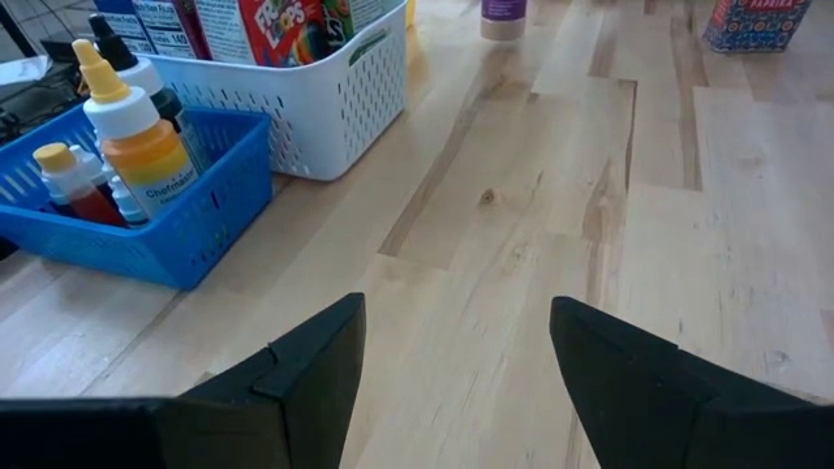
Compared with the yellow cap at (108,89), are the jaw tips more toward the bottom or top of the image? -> Bottom.
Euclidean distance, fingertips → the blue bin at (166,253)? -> About 16.7 centimeters.
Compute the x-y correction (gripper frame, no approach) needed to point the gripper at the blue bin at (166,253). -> Left by 13.6 centimeters, down by 2.2 centimeters.
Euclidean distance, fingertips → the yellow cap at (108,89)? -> About 19.3 centimeters.
